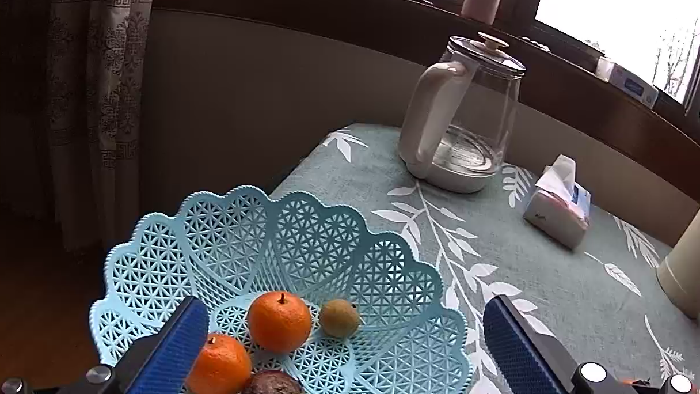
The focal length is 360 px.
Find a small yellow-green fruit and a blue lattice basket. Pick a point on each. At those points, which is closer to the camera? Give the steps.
Small yellow-green fruit: pixel (341, 319), depth: about 22.8 cm
Blue lattice basket: pixel (383, 387), depth: about 20.1 cm
Comparison: 20.1 < 22.8
Closer: blue lattice basket
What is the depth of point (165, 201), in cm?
98.3
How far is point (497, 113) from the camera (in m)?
0.426
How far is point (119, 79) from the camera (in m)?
0.678
